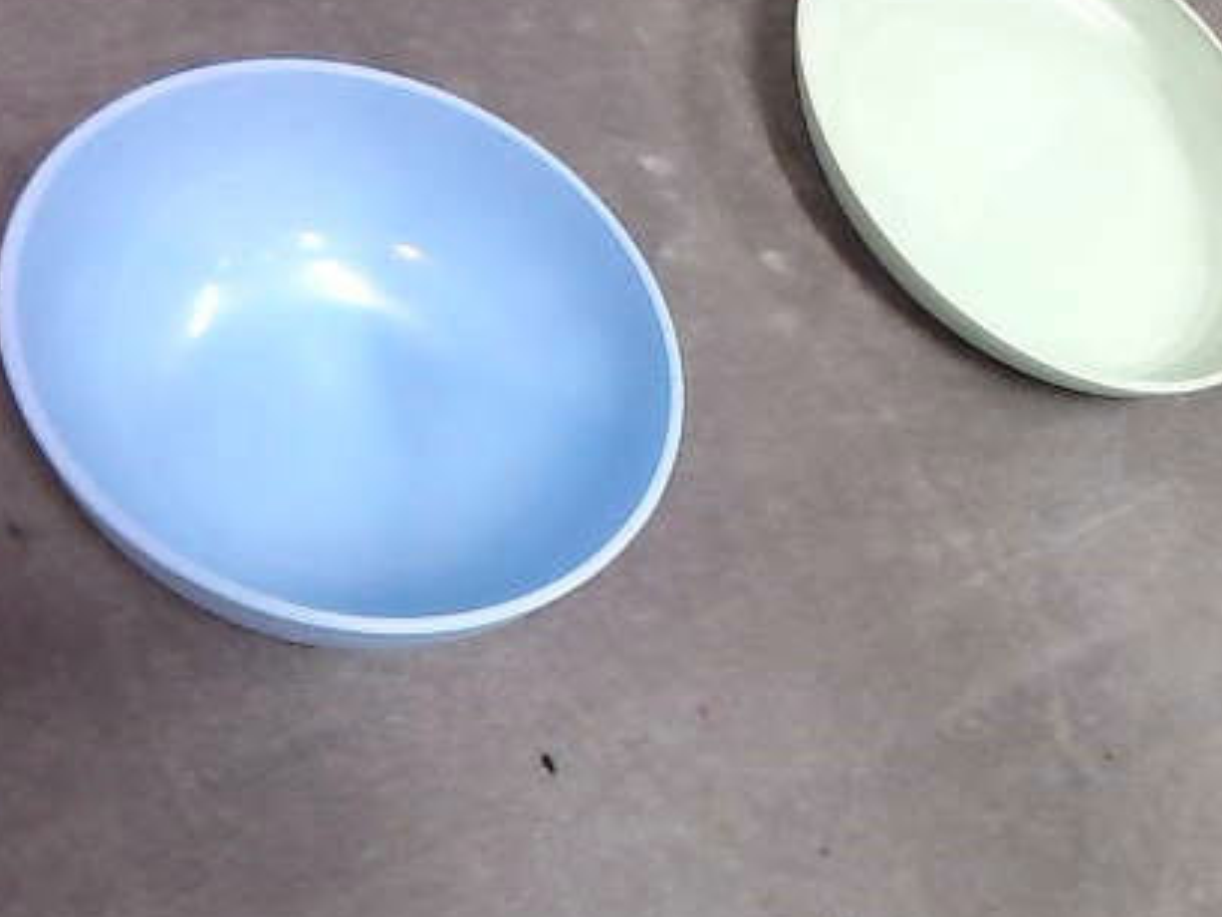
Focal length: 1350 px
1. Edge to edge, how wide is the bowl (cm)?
Approx. 13.9 centimeters
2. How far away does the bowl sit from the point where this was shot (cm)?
Approx. 33.1 centimeters
